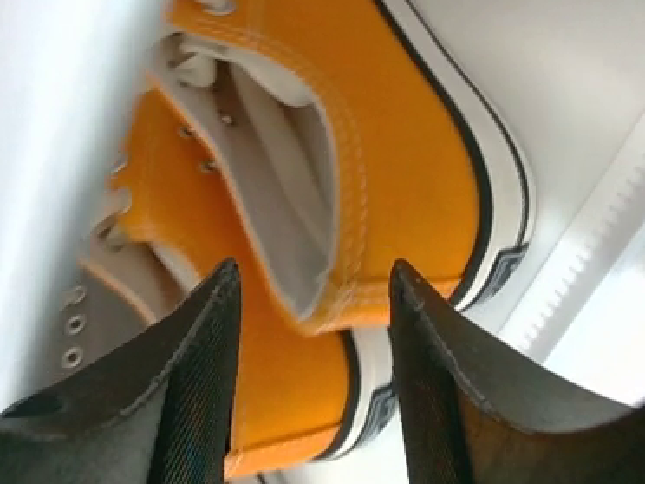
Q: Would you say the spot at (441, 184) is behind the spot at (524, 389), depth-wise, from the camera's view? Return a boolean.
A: True
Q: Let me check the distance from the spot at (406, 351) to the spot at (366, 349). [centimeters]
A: 9.7
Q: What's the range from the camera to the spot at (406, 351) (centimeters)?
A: 11.4
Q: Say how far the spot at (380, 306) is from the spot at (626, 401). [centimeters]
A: 7.4
